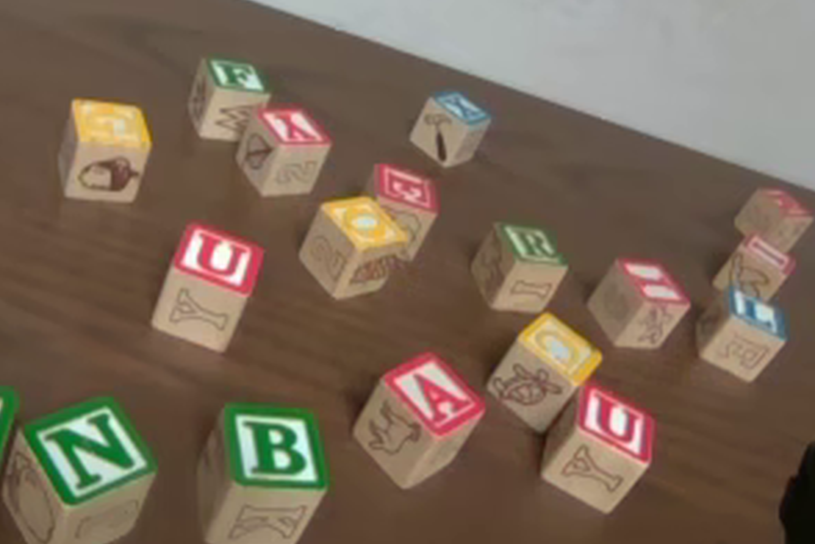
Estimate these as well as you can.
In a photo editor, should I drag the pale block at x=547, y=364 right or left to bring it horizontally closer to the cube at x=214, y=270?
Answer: left
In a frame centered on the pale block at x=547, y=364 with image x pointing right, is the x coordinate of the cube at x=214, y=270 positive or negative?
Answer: negative
